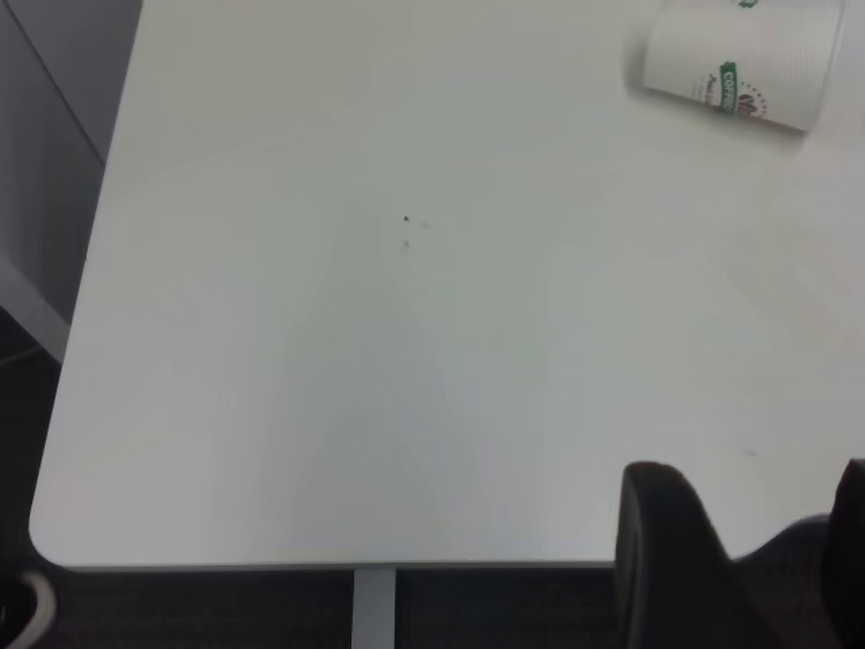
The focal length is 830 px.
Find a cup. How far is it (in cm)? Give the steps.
Location: (737, 61)
Edge pixels: (652, 28), (829, 68)
Apparent size = sqrt((829 - 652)^2 + (68 - 28)^2) = 181 px
Real size ≈ 11.8 cm
Distance from the camera = focal length * real size / apparent size = 830 * 11.8 / 181 = 54.1 cm
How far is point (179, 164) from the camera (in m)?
0.60
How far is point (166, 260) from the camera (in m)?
0.57
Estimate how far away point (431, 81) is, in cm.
62.9
